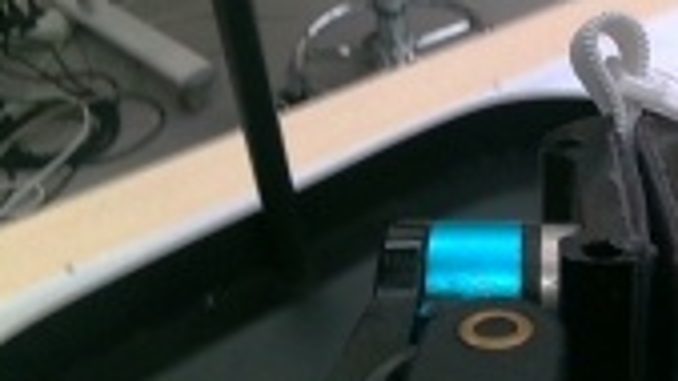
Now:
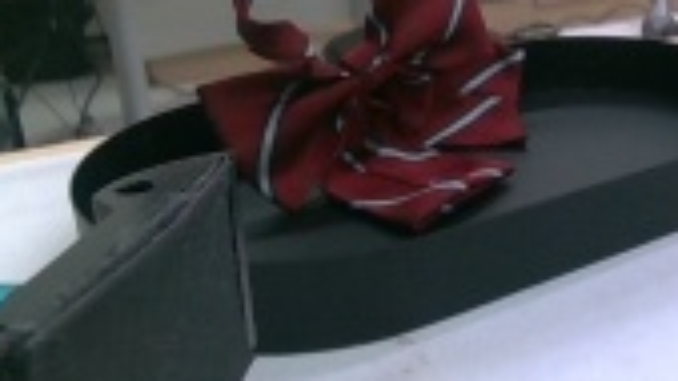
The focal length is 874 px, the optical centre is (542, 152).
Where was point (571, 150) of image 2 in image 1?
hidden
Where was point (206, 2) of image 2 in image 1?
out of view
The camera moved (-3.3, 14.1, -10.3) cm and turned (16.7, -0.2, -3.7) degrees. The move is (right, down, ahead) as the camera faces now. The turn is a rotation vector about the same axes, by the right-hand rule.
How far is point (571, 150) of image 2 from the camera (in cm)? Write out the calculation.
In image 1: hidden, so can't triangulate
Depth by eye ~ 39.3 cm
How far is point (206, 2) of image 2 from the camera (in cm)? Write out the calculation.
In image 1: out of view, so can't triangulate
Depth by eye ~ 184.5 cm
